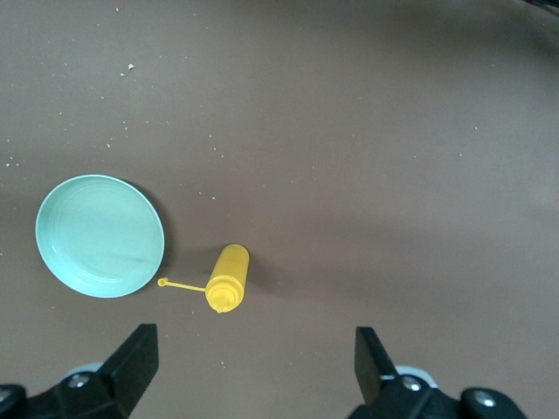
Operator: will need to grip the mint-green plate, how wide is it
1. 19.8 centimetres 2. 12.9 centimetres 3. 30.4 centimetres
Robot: 1. 19.8 centimetres
